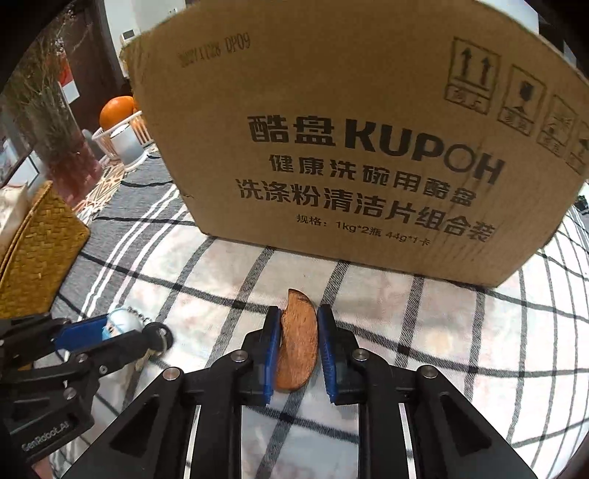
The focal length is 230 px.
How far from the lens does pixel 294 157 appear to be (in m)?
0.088

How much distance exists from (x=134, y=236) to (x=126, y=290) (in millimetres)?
63

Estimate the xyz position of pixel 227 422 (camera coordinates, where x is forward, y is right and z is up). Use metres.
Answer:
(0.048, -0.020, -0.047)

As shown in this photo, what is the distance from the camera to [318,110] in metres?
0.067

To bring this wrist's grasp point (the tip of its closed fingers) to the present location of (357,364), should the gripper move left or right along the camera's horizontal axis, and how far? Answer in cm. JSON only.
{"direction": "right", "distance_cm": 2.0}

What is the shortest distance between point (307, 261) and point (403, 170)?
90 millimetres

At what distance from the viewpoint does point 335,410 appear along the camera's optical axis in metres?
0.098

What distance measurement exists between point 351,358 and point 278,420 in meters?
0.062

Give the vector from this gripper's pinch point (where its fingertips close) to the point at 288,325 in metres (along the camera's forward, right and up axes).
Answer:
(-0.019, -0.006, 0.001)

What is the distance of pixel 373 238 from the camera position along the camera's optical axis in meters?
0.116

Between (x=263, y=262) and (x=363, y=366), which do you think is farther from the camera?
(x=263, y=262)

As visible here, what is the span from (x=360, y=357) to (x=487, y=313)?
0.114m

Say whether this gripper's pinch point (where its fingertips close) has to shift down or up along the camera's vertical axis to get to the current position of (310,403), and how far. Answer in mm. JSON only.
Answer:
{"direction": "down", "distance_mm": 43}

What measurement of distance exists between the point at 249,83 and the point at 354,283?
12.2 cm

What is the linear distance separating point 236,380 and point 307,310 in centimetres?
5.7

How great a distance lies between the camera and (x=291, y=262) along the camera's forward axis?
5.99 inches

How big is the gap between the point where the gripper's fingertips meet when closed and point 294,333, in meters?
0.022

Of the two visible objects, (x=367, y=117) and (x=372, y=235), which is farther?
(x=372, y=235)

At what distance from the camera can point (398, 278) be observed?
137 mm

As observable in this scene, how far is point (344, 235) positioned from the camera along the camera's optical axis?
0.121 m

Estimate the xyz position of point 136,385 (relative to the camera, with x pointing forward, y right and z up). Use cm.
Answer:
(10.7, -11.2, -9.1)

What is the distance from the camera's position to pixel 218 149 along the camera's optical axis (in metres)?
0.093

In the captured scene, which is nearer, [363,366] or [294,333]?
[363,366]

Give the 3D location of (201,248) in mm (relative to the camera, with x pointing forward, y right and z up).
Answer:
(167, -75, 4)

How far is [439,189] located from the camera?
0.077 metres

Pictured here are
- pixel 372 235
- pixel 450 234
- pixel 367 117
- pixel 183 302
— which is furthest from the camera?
pixel 183 302

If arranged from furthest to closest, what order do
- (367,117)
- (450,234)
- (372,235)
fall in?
1. (372,235)
2. (450,234)
3. (367,117)
